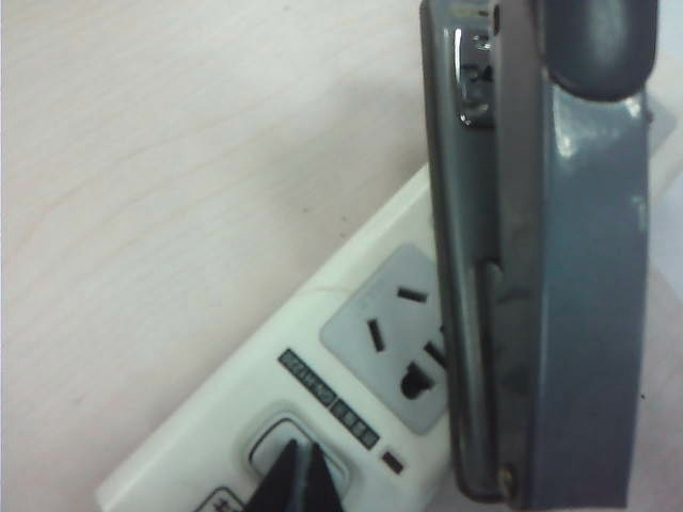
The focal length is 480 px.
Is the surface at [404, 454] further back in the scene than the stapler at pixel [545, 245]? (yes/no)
Yes.
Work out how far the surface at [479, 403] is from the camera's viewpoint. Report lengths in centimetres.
The surface at [479, 403] sits about 10.4 centimetres away.
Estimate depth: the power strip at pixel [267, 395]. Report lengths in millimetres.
It's 108 millimetres away.
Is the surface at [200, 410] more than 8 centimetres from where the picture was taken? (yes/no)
Yes.
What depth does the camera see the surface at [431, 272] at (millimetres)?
Estimated at 121 millimetres.
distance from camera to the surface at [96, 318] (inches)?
Close to 5.5 inches.
